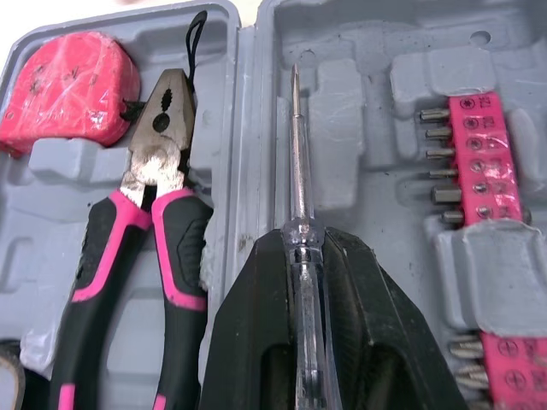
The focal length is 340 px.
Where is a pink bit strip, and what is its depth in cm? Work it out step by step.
Location: (482, 145)
Opposite edges: (455, 163), (511, 154)
Size in the image = √((511 - 455)² + (163 - 154)²) = 57 px
Actual size ≈ 1.7 cm
Distance from the camera = focal length · actual size / size in the image = 340 · 1.7 / 57 = 10.1 cm
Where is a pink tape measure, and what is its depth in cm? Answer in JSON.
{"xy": [68, 90], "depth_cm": 14.8}
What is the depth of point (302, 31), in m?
0.143
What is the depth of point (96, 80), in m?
0.147
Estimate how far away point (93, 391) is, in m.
0.113
